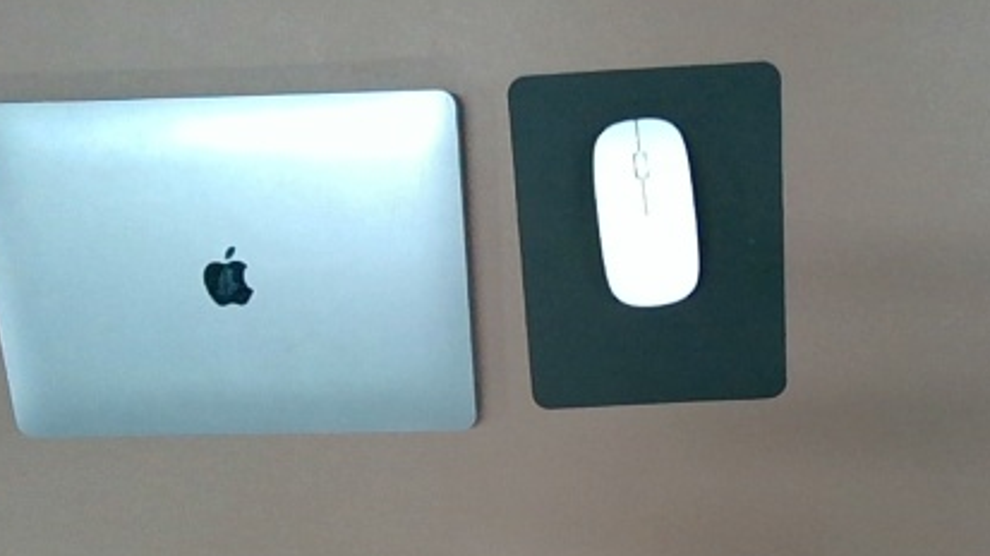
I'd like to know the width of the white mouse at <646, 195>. around 5.8cm
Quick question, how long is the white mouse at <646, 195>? around 10.9cm
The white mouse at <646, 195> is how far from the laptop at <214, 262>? around 27.1cm
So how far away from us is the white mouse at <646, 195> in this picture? around 54.6cm
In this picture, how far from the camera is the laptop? around 57.5cm
